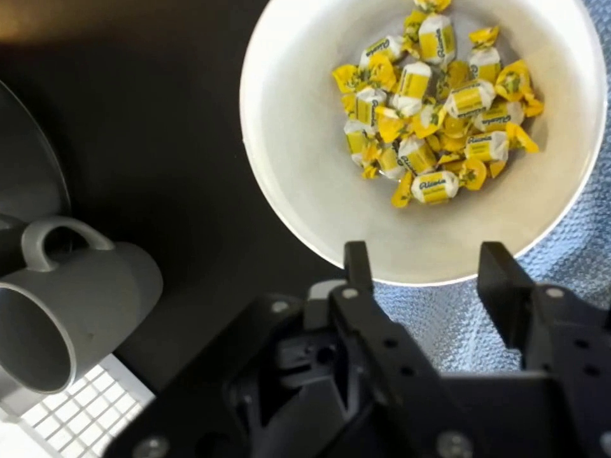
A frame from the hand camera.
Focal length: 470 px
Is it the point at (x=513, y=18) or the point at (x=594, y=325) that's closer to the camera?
point at (x=594, y=325)
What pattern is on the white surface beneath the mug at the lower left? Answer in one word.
Grid
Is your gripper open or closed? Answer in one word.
Open
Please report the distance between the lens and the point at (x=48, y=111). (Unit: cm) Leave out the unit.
39
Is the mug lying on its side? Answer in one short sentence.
Yes, the mug is lying on its side.
